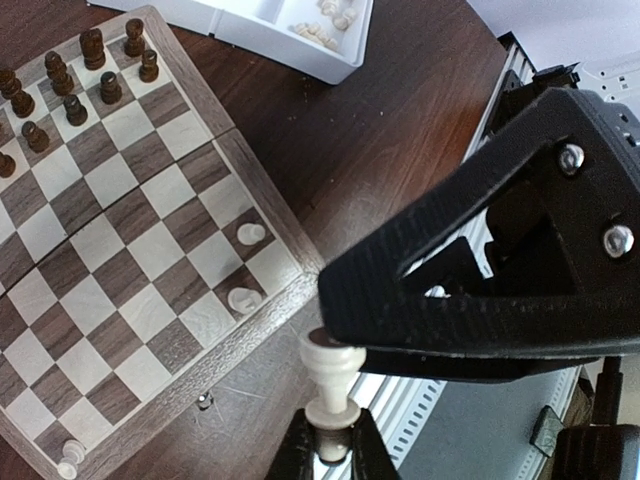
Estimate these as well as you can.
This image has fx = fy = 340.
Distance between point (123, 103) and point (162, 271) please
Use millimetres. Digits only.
126

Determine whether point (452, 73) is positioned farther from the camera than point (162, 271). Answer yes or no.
yes

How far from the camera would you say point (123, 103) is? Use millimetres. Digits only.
196

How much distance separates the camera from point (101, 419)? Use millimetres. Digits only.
177

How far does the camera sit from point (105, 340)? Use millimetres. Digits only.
185

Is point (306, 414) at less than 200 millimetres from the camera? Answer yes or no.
yes

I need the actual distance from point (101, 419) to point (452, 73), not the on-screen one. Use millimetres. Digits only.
545

